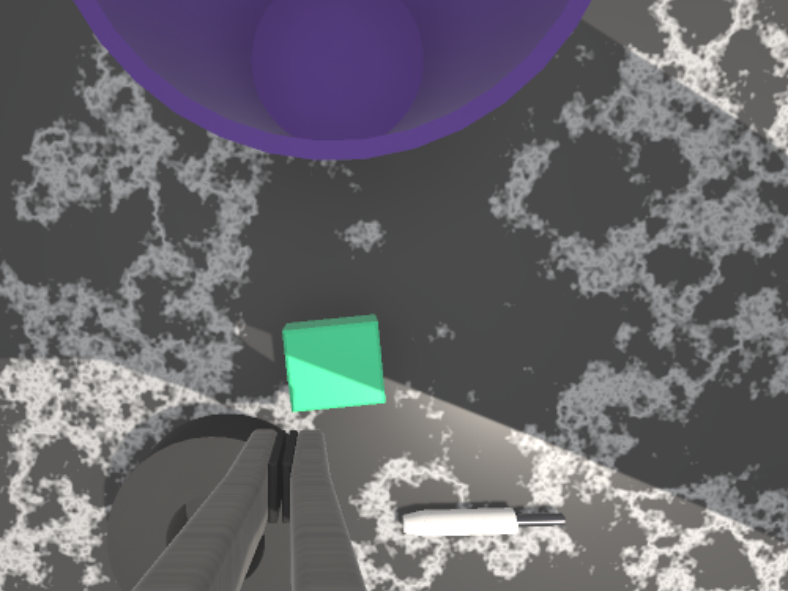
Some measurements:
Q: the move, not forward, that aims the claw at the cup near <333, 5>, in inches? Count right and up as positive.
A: (0.5, 5.3)
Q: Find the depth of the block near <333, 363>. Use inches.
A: 5.9
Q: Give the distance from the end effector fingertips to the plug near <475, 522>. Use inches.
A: 3.1
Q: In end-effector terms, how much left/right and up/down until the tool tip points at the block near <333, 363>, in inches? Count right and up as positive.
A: (0.5, 0.8)
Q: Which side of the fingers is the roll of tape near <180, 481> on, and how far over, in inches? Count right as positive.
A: -1.4
